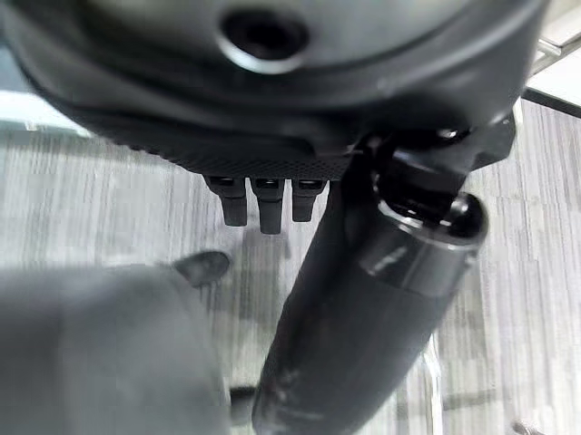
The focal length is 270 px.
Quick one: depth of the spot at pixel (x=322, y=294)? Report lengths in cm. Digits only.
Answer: 7.6
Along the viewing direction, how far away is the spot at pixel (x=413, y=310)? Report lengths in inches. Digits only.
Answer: 2.5
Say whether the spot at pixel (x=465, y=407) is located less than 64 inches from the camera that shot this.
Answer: yes
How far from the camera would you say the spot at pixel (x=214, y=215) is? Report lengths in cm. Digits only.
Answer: 64.4
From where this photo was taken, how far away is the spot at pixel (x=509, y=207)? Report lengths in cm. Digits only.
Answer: 89.4
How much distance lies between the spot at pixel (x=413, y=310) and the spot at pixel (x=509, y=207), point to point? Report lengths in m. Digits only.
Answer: 1.051
